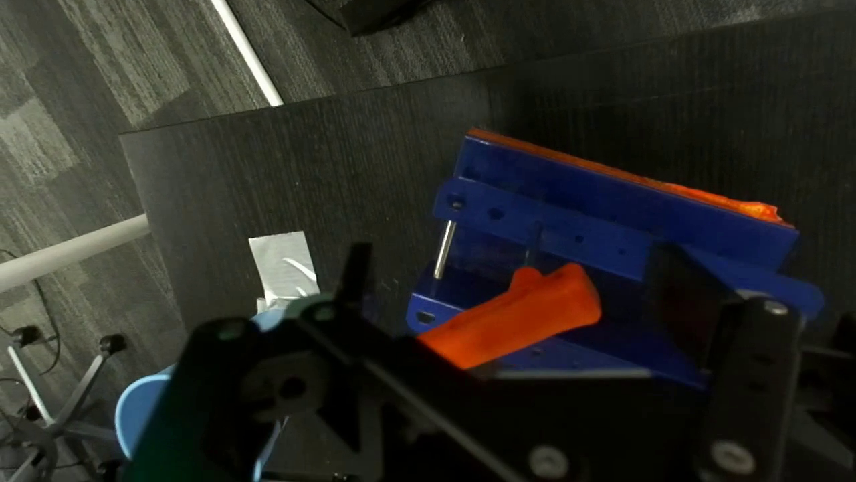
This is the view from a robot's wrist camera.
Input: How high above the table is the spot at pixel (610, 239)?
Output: It's 8 centimetres up.
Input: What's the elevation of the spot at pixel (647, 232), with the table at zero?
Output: Its height is 7 centimetres.
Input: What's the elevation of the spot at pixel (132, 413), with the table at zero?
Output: Its height is 13 centimetres.
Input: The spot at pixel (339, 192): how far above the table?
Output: Its height is 0 centimetres.
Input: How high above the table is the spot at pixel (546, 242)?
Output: Its height is 8 centimetres.
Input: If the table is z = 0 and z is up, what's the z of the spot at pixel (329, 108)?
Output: It's 0 centimetres up.
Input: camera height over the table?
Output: It's 32 centimetres up.
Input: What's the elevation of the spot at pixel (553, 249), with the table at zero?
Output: Its height is 8 centimetres.
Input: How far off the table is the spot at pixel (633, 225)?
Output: Its height is 6 centimetres.
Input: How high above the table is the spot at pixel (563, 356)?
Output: Its height is 8 centimetres.
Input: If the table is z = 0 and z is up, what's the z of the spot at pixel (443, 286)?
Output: Its height is 6 centimetres.
